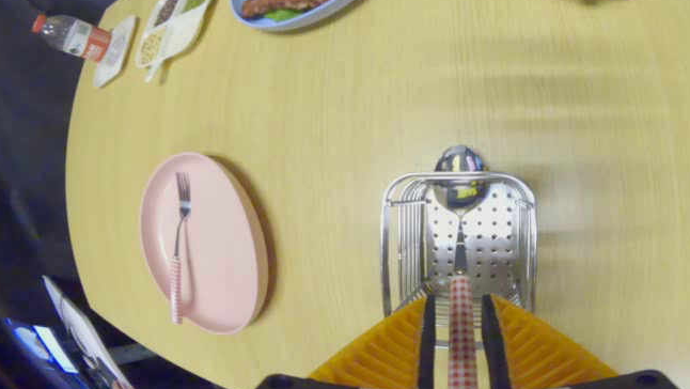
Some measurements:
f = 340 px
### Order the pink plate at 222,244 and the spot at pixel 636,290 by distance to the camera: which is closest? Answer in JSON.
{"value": "spot at pixel 636,290"}

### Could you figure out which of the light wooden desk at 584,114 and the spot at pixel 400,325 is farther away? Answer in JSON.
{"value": "light wooden desk at 584,114"}

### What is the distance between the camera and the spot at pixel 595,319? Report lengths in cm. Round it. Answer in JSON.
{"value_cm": 21}

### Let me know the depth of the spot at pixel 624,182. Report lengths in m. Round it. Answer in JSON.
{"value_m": 0.20}

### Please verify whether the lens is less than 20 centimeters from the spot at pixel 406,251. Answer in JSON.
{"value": false}

